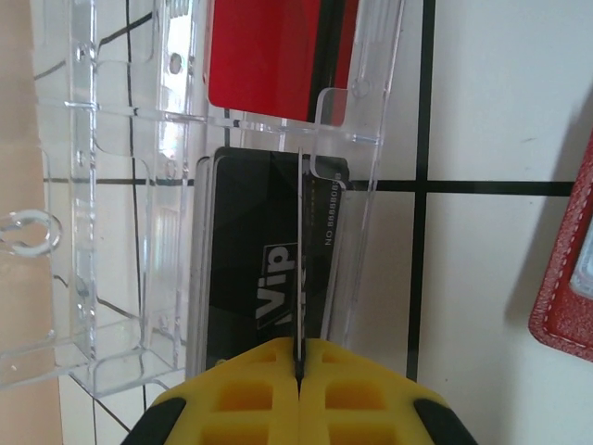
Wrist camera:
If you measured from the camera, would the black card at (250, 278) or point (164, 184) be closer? the black card at (250, 278)
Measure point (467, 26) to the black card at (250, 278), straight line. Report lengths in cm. approx. 10.0 cm
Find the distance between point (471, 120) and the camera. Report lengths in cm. approx. 10.9 cm
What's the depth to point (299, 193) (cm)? approx. 11.7 cm
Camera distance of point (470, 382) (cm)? approx. 11.6 cm
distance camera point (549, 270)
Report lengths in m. approx. 0.093 m
